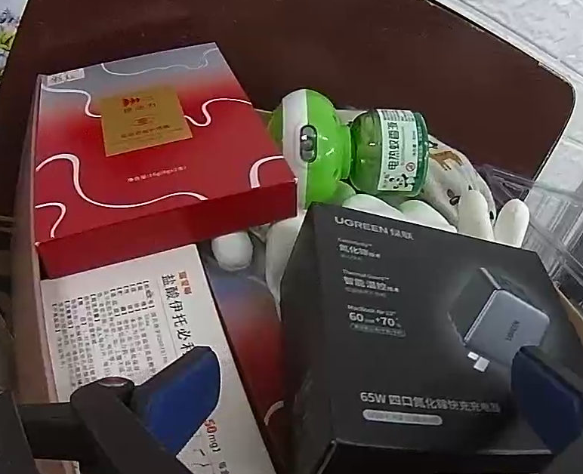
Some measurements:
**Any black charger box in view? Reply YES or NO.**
YES.

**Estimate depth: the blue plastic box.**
I can't see the blue plastic box here.

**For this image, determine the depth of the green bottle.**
Depth: 0.270 meters.

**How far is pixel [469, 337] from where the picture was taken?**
Somewhere near 0.165 meters.

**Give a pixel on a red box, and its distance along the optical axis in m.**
[154, 152], 0.227 meters

